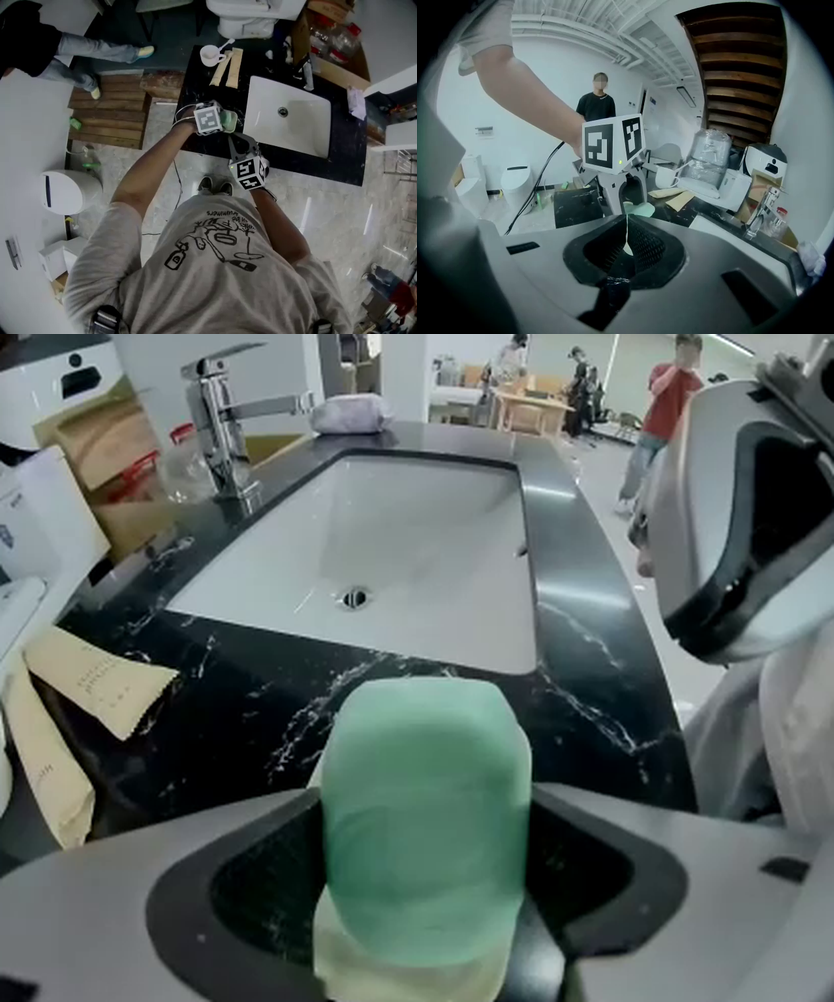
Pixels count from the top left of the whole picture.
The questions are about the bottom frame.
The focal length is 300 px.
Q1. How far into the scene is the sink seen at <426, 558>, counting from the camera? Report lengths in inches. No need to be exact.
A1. 18 in.

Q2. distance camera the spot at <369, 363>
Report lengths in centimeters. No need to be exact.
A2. 144 cm.

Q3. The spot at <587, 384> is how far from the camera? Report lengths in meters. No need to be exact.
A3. 2.73 m.

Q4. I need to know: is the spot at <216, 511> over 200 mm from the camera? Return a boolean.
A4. True

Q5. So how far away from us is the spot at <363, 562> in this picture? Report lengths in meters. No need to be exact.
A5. 0.46 m.

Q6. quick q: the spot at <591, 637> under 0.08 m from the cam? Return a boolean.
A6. False

